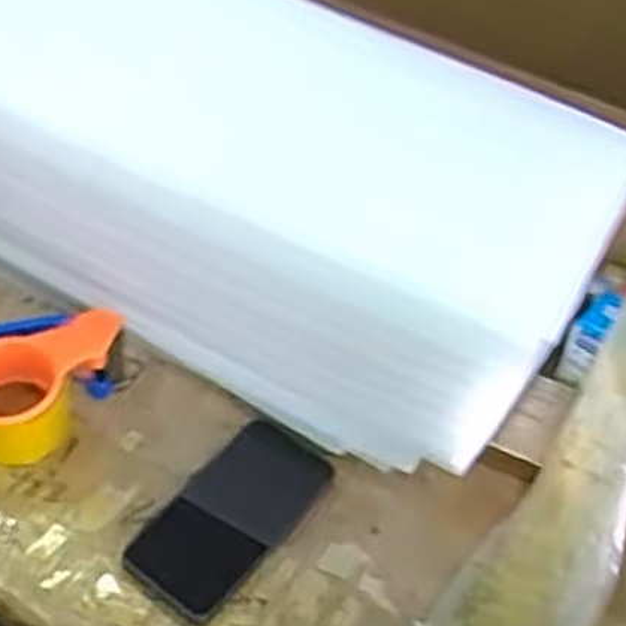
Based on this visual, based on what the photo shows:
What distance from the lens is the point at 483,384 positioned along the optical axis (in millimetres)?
705

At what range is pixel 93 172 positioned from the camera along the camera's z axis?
29.77 inches

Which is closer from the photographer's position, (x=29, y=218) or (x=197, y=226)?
(x=197, y=226)

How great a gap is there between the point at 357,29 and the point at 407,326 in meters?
0.313

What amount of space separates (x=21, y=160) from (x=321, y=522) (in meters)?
0.348

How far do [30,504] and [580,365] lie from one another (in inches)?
17.00

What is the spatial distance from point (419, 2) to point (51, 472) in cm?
79.9

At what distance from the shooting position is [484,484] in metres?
0.832

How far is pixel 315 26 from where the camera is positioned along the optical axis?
89.4 cm

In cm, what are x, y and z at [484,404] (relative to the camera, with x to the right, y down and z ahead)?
(11.2, 5.9, 71.5)

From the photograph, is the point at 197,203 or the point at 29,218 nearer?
the point at 197,203

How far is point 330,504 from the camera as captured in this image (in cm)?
79.8

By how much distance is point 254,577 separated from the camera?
0.758 metres

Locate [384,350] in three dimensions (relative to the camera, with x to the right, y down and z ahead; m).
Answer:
(0.048, 0.024, 0.728)

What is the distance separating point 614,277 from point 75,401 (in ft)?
1.456

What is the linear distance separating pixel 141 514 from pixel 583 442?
1.068ft

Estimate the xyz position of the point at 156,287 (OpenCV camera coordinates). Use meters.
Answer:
(-0.117, -0.019, 0.790)

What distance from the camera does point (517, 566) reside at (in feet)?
2.452

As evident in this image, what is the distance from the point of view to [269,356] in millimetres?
785

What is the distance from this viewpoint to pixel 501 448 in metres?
0.825
